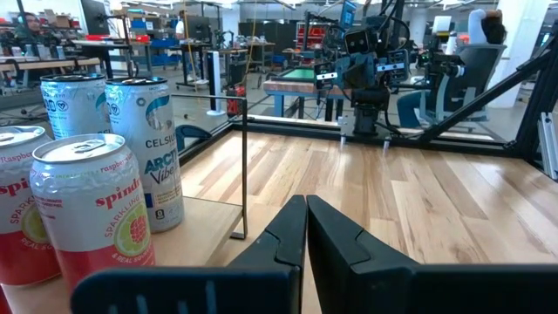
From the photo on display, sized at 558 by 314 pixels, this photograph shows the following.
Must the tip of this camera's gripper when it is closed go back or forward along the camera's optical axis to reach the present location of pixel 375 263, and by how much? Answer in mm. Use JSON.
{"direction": "back", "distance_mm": 52}

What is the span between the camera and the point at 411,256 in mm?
345

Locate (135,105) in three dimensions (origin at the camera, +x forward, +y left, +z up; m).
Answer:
(0.246, 0.128, 0.048)

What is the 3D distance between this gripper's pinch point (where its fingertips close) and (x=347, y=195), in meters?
0.389

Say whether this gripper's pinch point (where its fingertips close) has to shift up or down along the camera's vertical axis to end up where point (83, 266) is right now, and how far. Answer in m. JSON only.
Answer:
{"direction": "down", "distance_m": 0.054}

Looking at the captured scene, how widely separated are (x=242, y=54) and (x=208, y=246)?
4.760 meters

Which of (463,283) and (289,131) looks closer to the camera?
(463,283)

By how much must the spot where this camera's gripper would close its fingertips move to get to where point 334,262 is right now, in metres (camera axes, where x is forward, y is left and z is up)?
(-0.040, -0.003, -0.007)

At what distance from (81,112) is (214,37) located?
4758 millimetres

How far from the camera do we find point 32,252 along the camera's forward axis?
0.716 ft

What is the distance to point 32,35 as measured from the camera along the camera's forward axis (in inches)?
131.88

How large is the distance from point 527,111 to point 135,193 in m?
0.804

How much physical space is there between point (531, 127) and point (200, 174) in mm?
733

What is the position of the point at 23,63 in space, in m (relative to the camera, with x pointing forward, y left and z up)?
(2.793, 2.566, 0.962)

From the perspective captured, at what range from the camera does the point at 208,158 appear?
619 millimetres

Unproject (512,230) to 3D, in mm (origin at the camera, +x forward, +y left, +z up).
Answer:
(399, -330, -102)

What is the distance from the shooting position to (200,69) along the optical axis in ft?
16.047

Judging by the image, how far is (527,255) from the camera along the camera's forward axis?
0.349 metres

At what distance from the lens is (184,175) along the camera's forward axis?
53.8 centimetres

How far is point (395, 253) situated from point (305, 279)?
10.60 inches

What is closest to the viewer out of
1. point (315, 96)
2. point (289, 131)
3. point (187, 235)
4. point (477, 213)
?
point (187, 235)

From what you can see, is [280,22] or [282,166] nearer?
[282,166]

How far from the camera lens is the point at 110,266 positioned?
7.84 inches

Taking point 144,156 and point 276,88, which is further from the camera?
point 276,88

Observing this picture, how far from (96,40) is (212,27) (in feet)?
5.510

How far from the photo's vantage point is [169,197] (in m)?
0.292

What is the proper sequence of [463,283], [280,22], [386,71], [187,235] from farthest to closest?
[280,22] → [386,71] → [187,235] → [463,283]
